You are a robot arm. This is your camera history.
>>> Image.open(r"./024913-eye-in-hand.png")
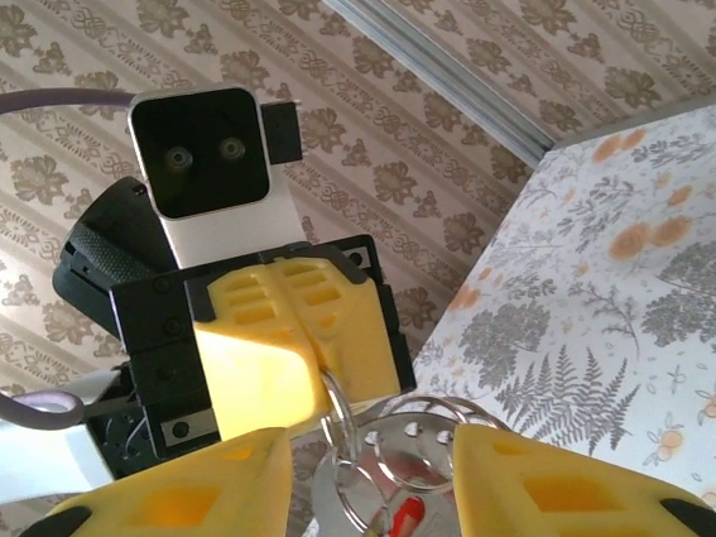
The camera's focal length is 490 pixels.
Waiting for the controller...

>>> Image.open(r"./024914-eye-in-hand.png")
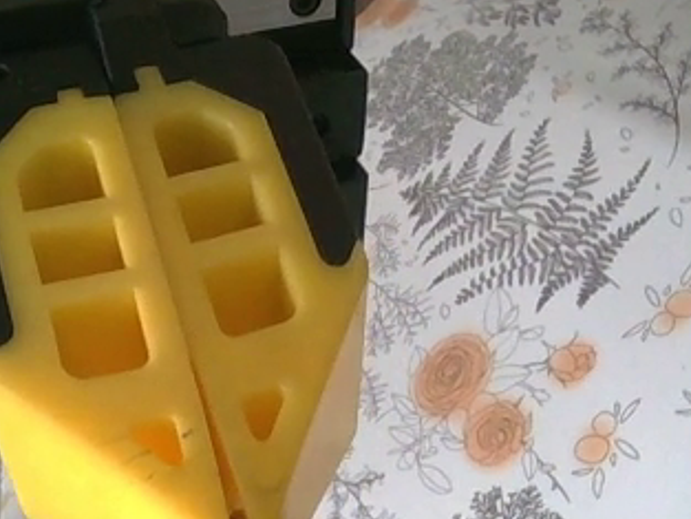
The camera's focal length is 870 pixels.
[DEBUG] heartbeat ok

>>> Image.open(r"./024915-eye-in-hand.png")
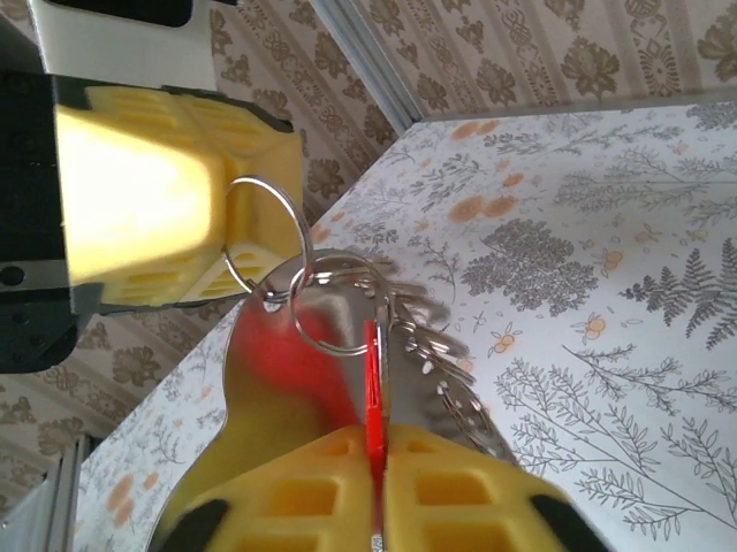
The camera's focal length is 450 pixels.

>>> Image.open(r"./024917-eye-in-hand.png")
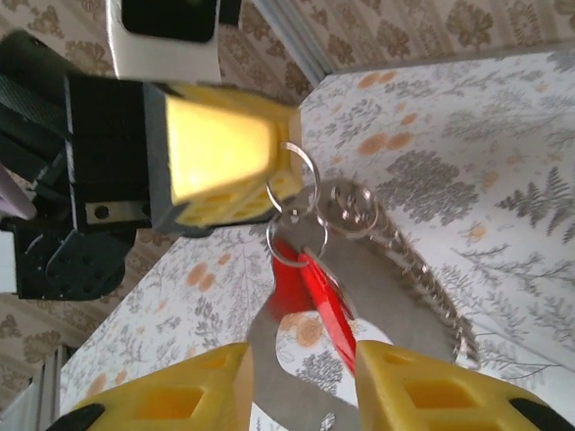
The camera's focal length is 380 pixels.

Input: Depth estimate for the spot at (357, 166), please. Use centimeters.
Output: Its depth is about 48.0 centimeters.
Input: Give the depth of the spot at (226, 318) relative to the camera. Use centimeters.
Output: That's 44.6 centimeters.
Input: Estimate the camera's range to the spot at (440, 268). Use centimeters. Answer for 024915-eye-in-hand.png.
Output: Estimated at 43.5 centimeters.
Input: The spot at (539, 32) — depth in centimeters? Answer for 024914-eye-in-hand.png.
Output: Around 48.7 centimeters.
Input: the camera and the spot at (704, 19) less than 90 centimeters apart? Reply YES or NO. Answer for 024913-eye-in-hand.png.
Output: YES.
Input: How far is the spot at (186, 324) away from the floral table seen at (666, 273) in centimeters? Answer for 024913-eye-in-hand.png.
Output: 36.8 centimeters or so.
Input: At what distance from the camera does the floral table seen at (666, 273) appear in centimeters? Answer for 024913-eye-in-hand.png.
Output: It's roughly 38.2 centimeters from the lens.
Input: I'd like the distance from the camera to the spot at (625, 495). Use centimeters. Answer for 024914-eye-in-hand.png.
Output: Around 29.3 centimeters.
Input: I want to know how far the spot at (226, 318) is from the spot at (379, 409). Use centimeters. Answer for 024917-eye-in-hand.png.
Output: Close to 39.5 centimeters.
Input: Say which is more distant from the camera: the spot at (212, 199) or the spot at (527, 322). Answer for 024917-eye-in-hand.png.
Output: The spot at (527, 322) is further away.
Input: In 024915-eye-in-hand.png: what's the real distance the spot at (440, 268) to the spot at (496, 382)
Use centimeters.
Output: roughly 15.0 centimeters
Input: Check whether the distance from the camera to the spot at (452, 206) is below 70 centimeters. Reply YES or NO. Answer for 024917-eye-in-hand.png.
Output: YES.
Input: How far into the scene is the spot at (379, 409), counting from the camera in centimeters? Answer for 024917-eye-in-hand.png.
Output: The spot at (379, 409) sits about 6.9 centimeters away.
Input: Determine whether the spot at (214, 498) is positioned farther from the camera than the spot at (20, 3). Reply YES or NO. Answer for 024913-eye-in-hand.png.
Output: NO.
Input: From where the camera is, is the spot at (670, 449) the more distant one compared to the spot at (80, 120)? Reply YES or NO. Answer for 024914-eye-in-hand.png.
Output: YES.
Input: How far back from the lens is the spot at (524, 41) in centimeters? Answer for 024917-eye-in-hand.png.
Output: Maybe 45.1 centimeters.
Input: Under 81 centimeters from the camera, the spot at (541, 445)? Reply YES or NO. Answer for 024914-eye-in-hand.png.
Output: YES.
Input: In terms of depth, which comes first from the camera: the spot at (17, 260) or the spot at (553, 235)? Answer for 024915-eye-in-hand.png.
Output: The nearer one is the spot at (17, 260).
